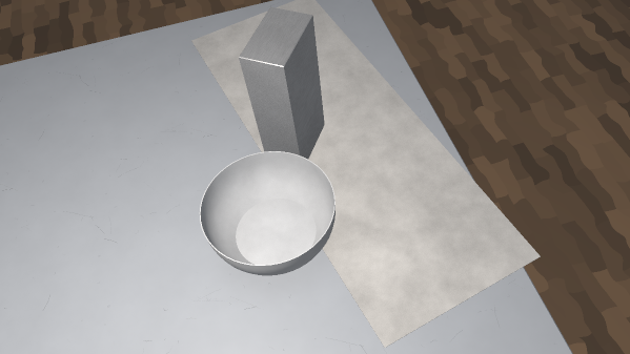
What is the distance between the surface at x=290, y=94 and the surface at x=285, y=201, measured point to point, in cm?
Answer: 15 cm.
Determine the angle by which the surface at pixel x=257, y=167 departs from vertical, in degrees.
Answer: 11°.
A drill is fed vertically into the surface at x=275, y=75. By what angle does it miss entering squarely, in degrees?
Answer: 90°.
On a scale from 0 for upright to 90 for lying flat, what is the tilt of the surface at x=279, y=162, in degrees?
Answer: 7°.
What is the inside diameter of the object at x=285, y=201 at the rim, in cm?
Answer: 16 cm.
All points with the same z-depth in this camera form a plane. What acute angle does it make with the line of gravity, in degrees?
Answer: 54°.
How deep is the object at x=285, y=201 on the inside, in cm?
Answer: 6 cm.
